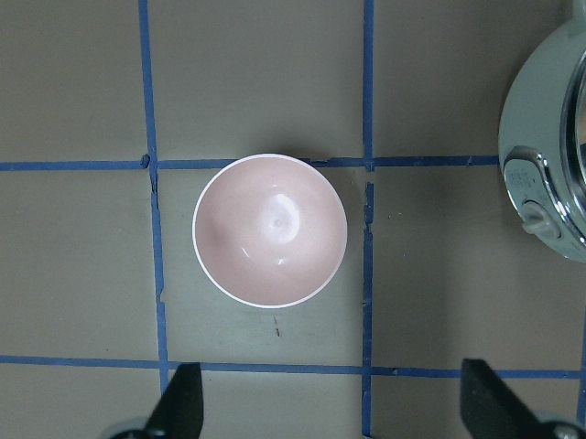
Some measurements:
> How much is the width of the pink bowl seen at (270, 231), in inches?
5.9 in
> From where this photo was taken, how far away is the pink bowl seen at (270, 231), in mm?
468 mm
